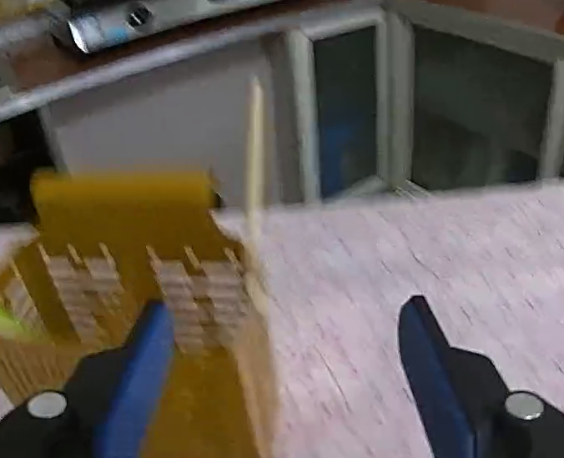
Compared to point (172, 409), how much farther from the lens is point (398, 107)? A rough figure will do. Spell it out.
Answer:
one hundred nineteen centimetres
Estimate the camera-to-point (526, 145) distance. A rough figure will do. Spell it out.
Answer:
one hundred fourteen centimetres
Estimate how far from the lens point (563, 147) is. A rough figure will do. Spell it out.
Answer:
one hundred three centimetres
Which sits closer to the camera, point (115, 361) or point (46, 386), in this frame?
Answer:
point (115, 361)
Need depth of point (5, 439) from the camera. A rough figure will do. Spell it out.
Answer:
seven centimetres
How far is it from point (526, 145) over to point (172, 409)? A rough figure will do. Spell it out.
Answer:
one hundred fourteen centimetres
